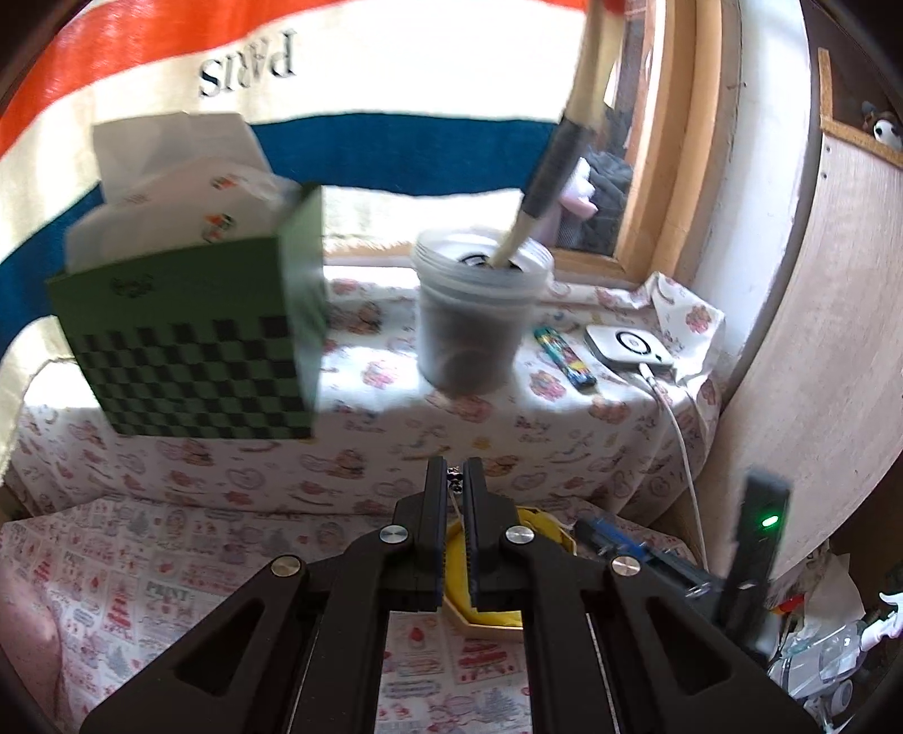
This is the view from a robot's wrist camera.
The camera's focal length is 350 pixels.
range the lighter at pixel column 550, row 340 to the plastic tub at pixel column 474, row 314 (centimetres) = 12.8
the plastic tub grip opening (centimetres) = 8.0
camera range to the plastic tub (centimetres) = 21.6
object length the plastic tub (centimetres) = 11.9
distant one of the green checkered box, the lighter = lighter
